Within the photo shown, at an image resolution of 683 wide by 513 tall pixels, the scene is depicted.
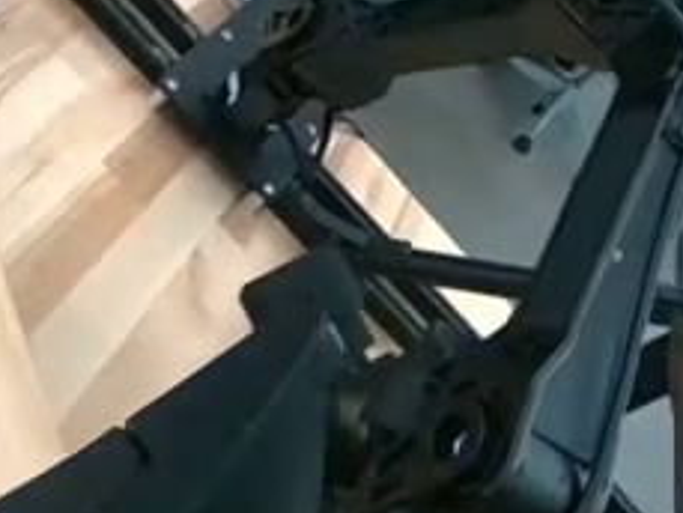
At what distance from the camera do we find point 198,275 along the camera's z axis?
70.4cm

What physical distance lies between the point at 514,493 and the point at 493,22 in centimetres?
26.6

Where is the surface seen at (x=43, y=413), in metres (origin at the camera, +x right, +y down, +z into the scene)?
(-0.112, 0.059, 0.380)

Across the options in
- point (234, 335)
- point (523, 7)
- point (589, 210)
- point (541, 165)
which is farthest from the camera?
point (541, 165)

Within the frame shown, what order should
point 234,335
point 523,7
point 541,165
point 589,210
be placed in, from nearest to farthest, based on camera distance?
point 589,210 < point 523,7 < point 234,335 < point 541,165

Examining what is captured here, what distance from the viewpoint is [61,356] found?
23.02 inches

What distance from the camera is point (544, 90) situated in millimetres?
3795

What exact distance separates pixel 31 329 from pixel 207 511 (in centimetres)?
54.1

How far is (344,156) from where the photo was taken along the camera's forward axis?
2.968ft

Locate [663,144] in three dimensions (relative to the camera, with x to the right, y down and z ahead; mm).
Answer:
(144, -50, 420)

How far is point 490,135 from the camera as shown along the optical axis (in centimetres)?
337.5

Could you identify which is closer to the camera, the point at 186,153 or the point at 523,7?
the point at 523,7

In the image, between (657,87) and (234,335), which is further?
(234,335)

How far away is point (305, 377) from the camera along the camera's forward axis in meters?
0.09

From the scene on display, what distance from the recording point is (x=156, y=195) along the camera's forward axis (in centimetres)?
71.3

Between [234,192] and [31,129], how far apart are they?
178 millimetres

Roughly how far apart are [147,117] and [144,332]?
0.19 metres

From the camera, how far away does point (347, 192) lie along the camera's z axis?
874 mm

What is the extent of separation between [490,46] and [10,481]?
1.092 ft

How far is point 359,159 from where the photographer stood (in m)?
0.92

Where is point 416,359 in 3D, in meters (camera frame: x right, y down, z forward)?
(0.033, 0.043, 0.417)

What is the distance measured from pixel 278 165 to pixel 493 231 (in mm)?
2311

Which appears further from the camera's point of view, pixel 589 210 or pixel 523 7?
pixel 523 7
